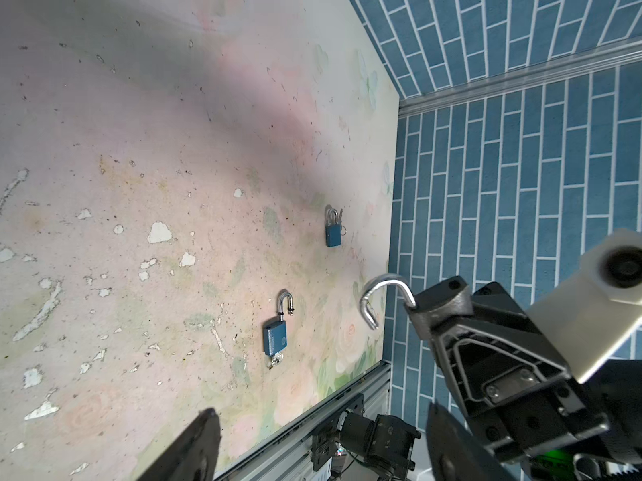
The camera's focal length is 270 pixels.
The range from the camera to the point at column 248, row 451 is 33.3 centimeters.
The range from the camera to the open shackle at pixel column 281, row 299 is 37.9 centimeters.
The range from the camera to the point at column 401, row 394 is 77.3 centimeters.
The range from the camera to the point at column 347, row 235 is 55.4 centimeters.
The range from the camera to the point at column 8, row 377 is 16.8 centimeters.
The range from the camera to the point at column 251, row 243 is 34.0 centimeters.
